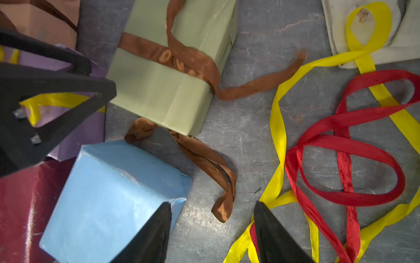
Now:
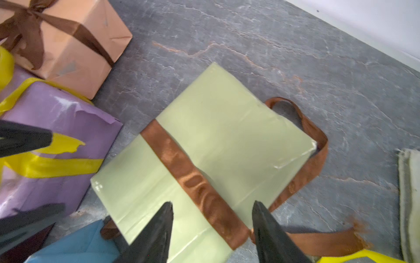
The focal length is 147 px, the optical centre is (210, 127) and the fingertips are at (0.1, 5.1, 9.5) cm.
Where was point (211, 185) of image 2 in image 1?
[175, 50]
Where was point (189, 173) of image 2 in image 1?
[162, 53]
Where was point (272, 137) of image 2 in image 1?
out of view
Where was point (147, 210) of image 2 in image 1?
[147, 88]
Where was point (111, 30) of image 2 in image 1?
out of view
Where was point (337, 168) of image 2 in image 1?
[277, 22]
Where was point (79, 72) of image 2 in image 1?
[51, 37]
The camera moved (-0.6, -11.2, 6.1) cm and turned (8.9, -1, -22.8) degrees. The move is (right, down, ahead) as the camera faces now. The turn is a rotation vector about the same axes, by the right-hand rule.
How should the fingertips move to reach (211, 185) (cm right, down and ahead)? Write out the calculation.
Same point in image 1: (175, 50)
Lens distortion: small, but non-square pixels can throw off triangulation
Estimated depth: about 13.3 cm
Right of the camera: about 0.1 cm
Down from the camera: about 4.8 cm
Offset = (right, down, depth) - fingertips = (0.1, 4.8, 13.3) - (0.1, 5.1, 9.5) = (0.0, -0.3, 3.8) cm
Would closing now pinch that exact spot? no
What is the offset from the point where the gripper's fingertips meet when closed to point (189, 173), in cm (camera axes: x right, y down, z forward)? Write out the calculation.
Same point in image 1: (162, 53)
Lens distortion: small, but non-square pixels can throw off triangulation
Estimated depth: about 13.5 cm
Right of the camera: about -2.0 cm
Down from the camera: about 3.9 cm
Offset = (right, down, depth) - fingertips = (-2.0, 3.9, 13.5) - (0.1, 5.1, 9.5) = (-2.1, -1.2, 4.0) cm
Would closing now pinch that exact spot? no
